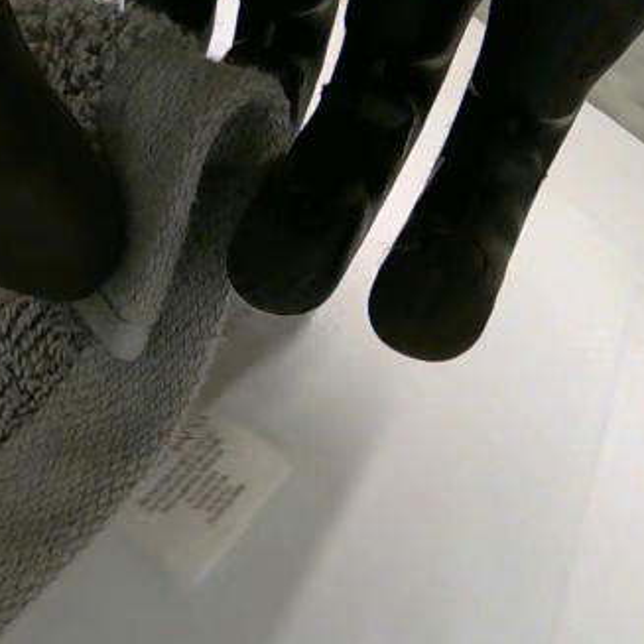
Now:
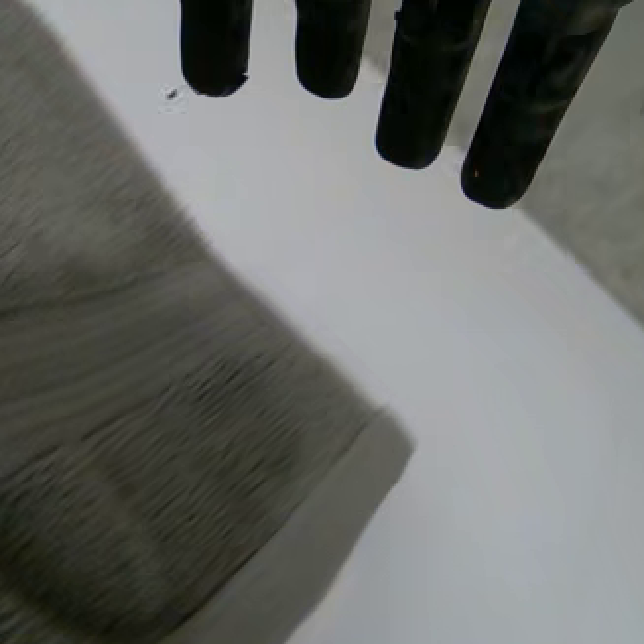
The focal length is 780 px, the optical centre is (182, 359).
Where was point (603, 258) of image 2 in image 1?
[616, 91]
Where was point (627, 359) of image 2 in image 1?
out of view
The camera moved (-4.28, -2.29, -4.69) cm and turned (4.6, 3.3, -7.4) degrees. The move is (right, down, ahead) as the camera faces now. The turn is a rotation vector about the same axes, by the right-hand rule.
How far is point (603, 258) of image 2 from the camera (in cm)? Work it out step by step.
Same point in image 1: (616, 91)
Lens distortion: too large to triangulate
Estimated depth ≈ 58.0 cm
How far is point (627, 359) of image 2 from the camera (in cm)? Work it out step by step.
Same point in image 1: out of view, so can't triangulate
Estimated depth ≈ 53.7 cm
